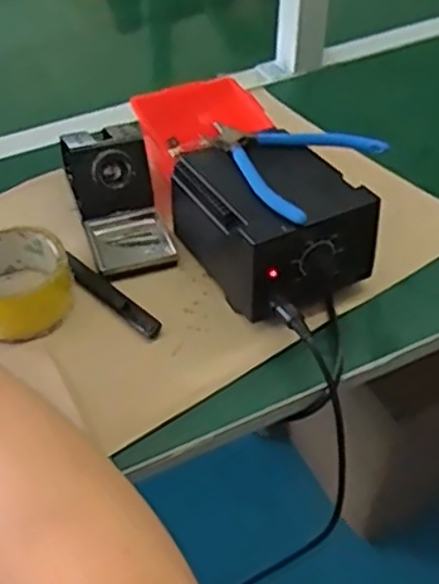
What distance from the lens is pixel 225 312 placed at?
2.023 ft

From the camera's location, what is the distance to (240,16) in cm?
141.7

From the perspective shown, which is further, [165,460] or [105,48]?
[105,48]

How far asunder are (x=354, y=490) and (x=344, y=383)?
685 mm

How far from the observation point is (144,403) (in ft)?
1.76

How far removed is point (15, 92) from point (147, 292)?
722mm

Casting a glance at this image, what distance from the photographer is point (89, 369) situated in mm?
577

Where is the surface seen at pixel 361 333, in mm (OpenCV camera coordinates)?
(111, 32, 591)

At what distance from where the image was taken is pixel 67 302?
597 millimetres

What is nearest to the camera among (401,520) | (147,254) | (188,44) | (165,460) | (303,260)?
(165,460)

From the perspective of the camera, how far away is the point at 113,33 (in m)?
1.26

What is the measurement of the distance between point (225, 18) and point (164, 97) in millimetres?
739

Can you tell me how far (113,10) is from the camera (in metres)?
1.21

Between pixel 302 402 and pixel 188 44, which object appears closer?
pixel 302 402

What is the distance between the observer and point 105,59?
4.264 feet

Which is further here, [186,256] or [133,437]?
[186,256]

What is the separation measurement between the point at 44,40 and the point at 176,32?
0.28 m

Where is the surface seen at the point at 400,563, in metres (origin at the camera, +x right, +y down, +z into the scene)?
(0.288, 0.434, 1.226)

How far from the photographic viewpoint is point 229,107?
770mm

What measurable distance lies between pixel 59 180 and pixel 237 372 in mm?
288

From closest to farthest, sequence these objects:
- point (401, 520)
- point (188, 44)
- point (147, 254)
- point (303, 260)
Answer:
1. point (303, 260)
2. point (147, 254)
3. point (401, 520)
4. point (188, 44)

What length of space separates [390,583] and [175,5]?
3.389 feet

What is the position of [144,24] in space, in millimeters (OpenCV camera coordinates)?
(-132, -469, 1275)
